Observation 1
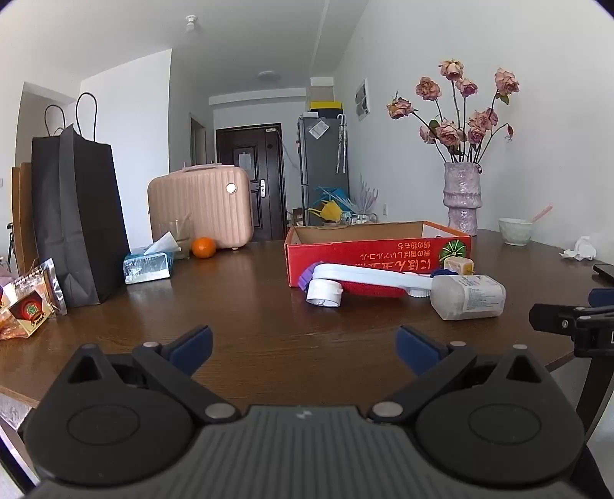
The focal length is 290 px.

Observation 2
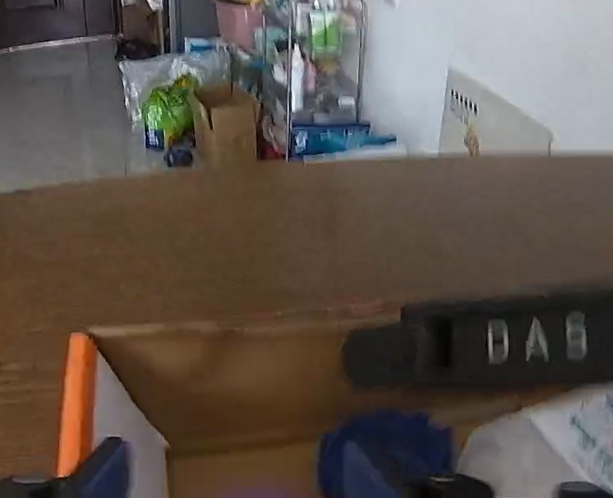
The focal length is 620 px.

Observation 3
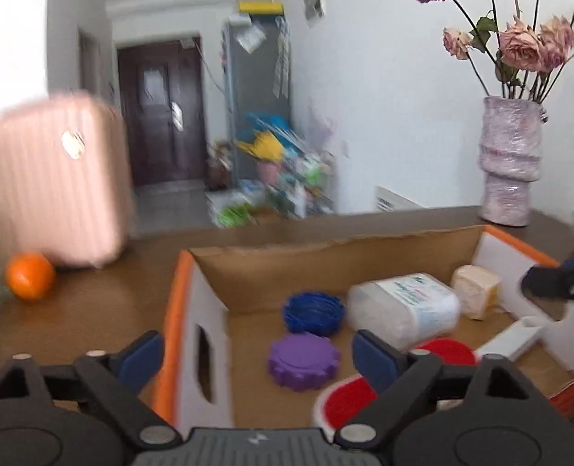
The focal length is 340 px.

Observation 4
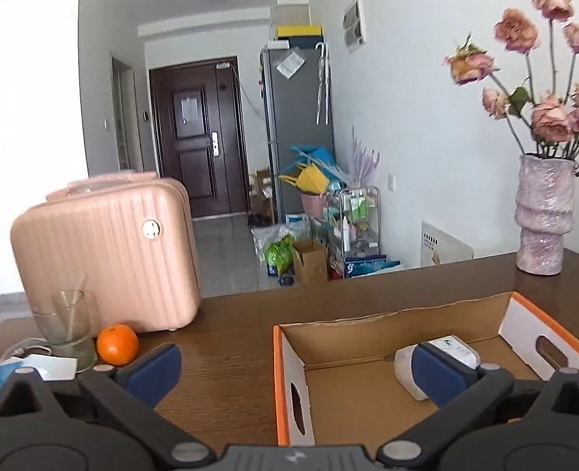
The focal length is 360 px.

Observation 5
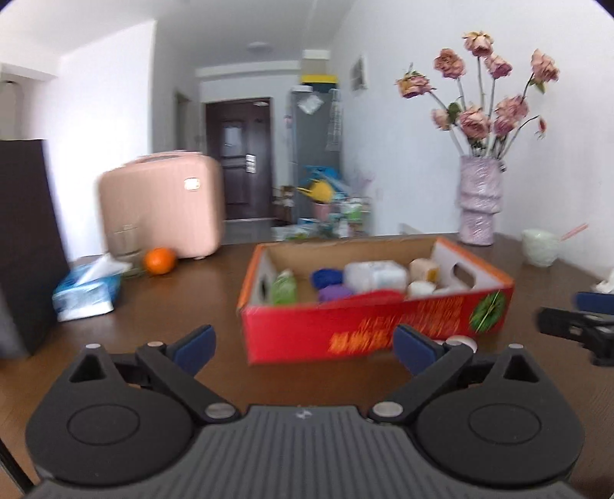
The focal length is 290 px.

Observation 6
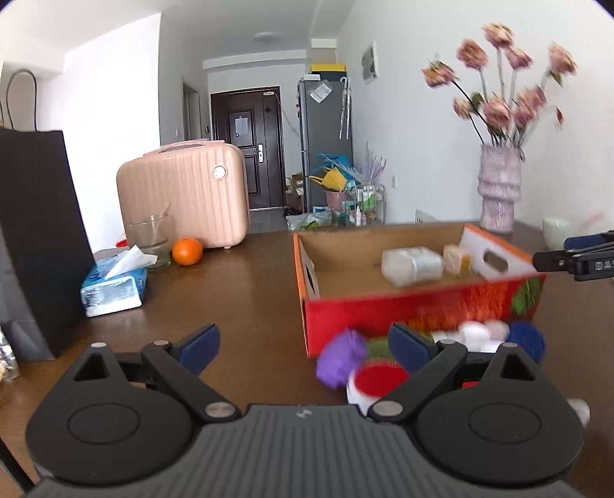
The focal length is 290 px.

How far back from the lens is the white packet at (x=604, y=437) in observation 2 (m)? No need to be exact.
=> 0.2 m
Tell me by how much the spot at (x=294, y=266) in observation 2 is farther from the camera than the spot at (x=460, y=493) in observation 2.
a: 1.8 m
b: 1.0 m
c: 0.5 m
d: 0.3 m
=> d
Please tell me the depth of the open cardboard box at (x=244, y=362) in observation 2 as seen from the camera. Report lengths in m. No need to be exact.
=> 0.2 m
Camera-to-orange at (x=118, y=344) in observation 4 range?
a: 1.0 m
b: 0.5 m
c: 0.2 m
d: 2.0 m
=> b
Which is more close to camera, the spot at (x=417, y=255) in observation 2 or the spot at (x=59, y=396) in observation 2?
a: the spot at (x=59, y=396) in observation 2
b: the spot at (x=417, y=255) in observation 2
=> a
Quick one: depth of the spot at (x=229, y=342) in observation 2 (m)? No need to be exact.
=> 0.2 m
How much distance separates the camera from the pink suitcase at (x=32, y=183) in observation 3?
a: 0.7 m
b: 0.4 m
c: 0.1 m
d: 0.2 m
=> b
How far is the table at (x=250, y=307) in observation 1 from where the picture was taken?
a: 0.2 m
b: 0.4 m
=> b
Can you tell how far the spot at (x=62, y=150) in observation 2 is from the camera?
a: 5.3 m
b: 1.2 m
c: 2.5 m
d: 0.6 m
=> c
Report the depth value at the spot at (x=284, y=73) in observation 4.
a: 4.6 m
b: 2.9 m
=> b
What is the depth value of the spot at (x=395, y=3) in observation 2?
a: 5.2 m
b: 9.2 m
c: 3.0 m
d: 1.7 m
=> d
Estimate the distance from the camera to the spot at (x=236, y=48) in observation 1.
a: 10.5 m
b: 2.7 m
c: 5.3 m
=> b
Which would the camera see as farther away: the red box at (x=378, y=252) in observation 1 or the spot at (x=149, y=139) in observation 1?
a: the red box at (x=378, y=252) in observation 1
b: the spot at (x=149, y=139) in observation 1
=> b
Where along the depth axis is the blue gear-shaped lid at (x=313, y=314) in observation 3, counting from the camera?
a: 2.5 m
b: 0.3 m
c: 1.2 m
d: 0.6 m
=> b
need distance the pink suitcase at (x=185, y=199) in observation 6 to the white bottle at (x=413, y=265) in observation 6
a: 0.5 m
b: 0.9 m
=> a
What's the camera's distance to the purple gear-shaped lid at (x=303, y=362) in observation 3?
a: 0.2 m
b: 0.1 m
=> a
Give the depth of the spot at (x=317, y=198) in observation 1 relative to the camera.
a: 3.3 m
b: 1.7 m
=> a
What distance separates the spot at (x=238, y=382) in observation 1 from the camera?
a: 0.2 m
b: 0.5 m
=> a
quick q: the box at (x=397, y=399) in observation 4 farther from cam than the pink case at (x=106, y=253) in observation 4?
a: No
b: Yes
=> a
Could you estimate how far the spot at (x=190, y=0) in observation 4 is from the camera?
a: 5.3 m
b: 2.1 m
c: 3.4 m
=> c
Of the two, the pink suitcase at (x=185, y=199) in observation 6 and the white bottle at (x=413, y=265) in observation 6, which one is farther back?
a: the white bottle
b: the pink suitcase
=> b
